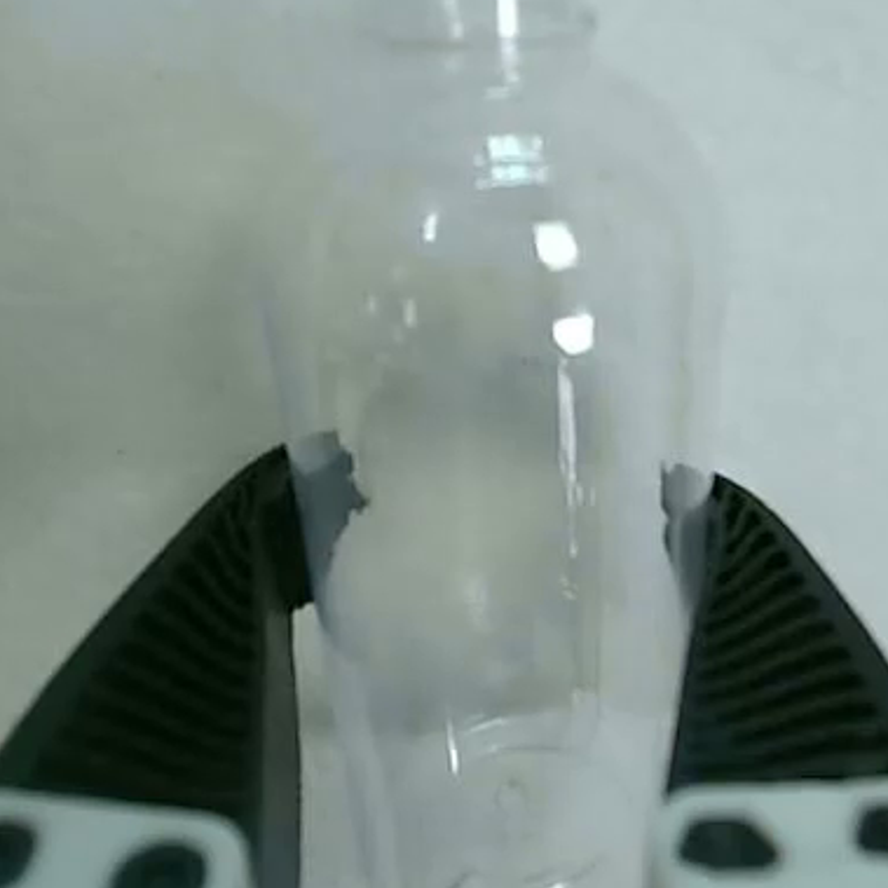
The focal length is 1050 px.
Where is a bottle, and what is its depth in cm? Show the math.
Pixel: (493, 345)
Endpoints: (283, 398), (710, 415)
Size in pixels = √((710 - 283)² + (415 - 398)²) = 427 px
Physical size ≈ 5.7 cm
Depth = focal length × physical size / size in pixels = 1050 × 5.7 / 427 = 14.0 cm
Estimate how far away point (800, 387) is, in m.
0.14
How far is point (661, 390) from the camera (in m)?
0.14
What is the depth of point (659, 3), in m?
0.12
